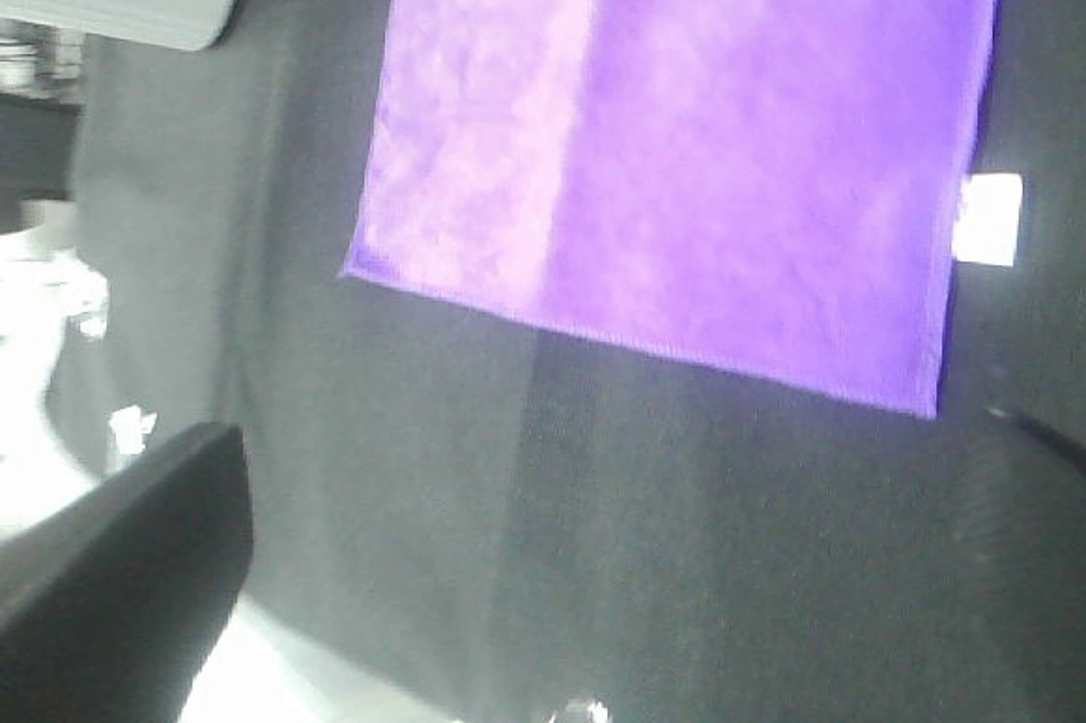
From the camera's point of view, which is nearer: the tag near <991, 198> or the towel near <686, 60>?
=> tag
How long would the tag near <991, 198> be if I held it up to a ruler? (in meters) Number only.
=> 0.025
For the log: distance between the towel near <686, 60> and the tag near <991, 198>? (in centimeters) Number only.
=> 11.9
